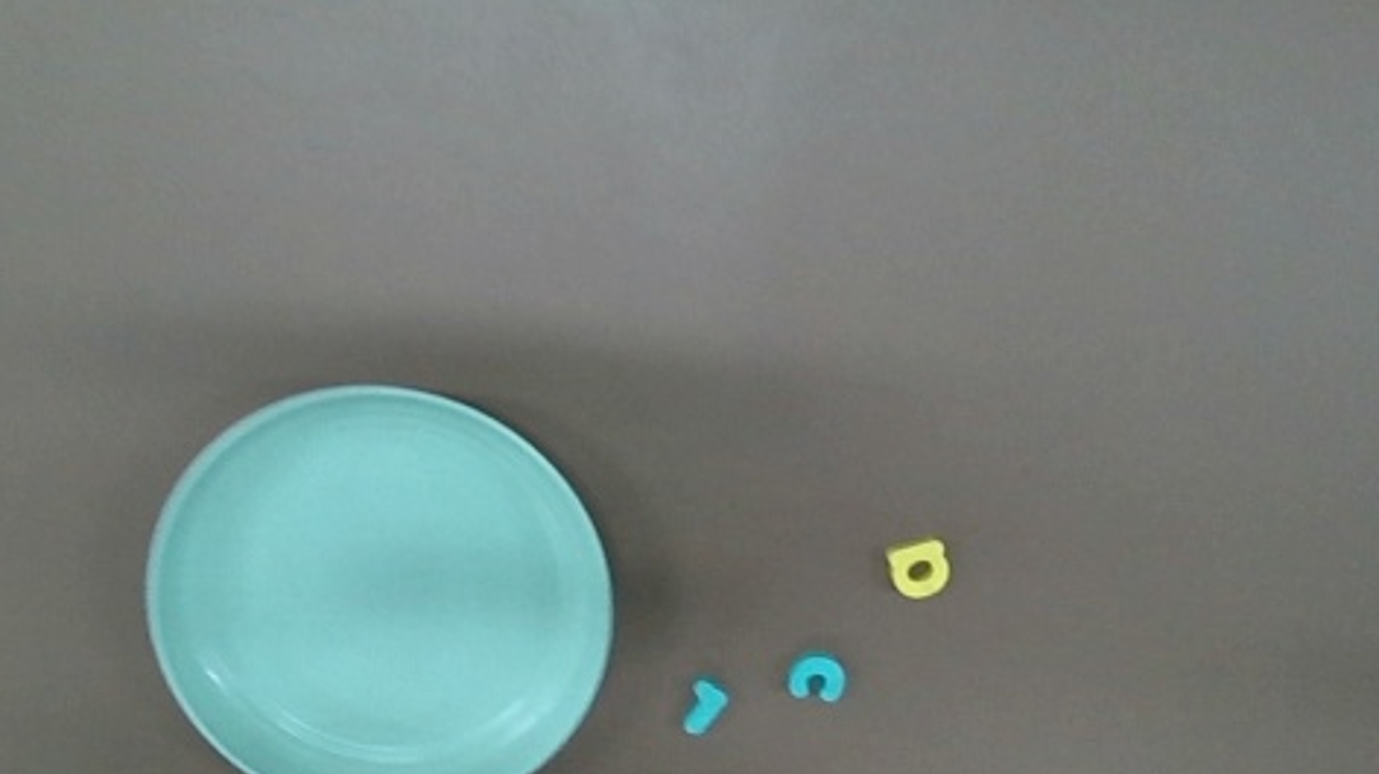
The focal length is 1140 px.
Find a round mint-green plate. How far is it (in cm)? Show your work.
Position in the image: (378, 579)
Endpoints: (147, 601), (609, 601)
Size in the image = 609 − 147 = 462 px
True size ≈ 19.8 cm
Distance from the camera = focal length × true size / size in the image = 1140 × 19.8 / 462 = 48.9 cm
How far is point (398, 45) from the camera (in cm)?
44.8
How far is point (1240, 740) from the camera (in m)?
0.533
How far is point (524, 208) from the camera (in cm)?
46.6
